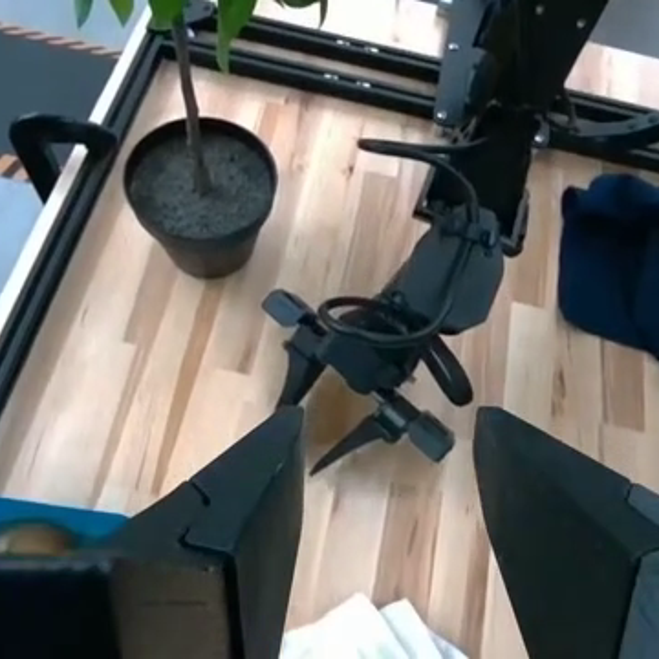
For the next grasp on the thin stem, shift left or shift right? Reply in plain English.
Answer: Left, as far as I can tell.
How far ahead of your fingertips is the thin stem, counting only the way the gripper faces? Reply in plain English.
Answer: Approximately 39.2 cm.
